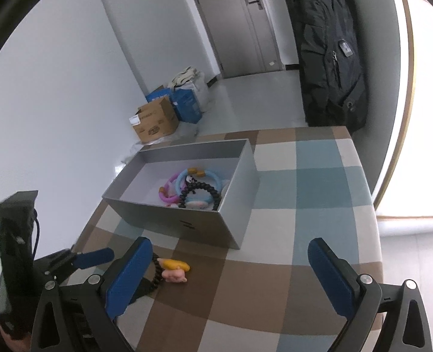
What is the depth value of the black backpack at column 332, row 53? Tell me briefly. The camera is 26.4 cm from the black backpack at column 332, row 53.
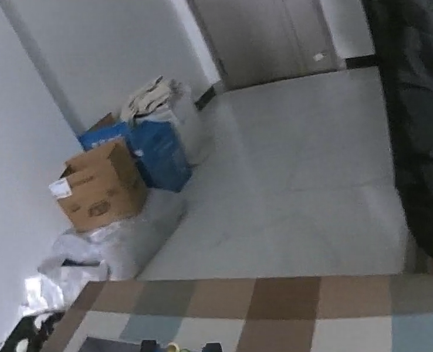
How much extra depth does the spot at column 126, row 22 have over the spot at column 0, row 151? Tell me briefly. Around 76.4 cm deeper.
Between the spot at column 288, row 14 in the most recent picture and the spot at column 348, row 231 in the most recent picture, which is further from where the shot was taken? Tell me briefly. the spot at column 288, row 14 in the most recent picture
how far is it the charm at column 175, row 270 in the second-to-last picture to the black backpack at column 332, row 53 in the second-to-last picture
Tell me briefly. approx 44.9 cm
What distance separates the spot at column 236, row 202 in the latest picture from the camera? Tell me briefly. About 129.4 cm.
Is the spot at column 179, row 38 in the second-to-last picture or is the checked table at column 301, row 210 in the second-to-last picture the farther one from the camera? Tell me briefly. The spot at column 179, row 38 in the second-to-last picture is more distant.
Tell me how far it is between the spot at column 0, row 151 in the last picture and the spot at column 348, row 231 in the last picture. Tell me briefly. About 111.5 cm apart.
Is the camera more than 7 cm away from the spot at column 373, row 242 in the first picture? yes
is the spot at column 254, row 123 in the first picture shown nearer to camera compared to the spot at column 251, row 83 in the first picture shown yes
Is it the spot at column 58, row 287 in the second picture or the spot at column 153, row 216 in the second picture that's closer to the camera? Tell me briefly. Looks like the spot at column 58, row 287 in the second picture.
